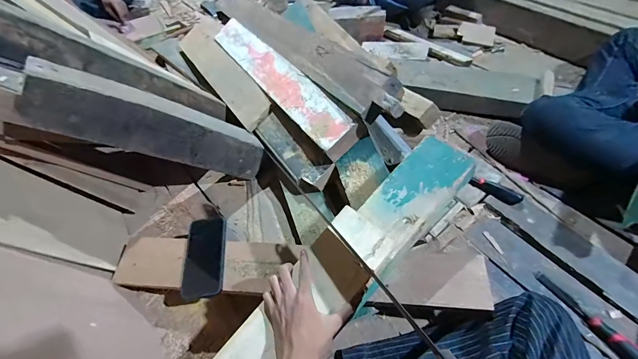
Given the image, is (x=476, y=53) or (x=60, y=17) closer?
(x=60, y=17)

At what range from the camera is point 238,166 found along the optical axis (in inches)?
32.15

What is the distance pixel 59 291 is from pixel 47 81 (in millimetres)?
344

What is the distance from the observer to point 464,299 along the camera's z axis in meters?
0.54

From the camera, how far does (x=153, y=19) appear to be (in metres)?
1.29

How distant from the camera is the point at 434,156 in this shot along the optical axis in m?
0.55

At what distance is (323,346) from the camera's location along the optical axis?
40.4cm

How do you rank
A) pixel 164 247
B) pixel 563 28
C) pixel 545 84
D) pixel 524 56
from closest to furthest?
1. pixel 164 247
2. pixel 545 84
3. pixel 563 28
4. pixel 524 56

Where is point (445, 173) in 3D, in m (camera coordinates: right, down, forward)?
(0.217, -0.011, 0.523)

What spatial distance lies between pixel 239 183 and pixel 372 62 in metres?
0.53

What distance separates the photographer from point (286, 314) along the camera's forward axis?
0.44 m

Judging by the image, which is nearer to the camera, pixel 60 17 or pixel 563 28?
pixel 60 17

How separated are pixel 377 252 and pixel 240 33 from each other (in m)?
0.91

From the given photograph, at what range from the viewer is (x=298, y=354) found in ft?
1.30

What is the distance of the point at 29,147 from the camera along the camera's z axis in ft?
1.98

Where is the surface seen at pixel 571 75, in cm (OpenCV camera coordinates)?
(90.0, -37.1, 108.6)

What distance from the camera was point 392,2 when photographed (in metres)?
1.29

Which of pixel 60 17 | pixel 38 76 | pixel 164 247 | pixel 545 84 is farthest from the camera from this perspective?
pixel 545 84

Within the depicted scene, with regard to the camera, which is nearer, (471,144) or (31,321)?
(31,321)

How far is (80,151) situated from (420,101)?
0.83m

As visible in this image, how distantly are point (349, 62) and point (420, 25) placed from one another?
0.79m

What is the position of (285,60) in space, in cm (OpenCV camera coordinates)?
(-9.6, -33.7, 86.5)

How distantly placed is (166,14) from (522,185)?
1.60 metres
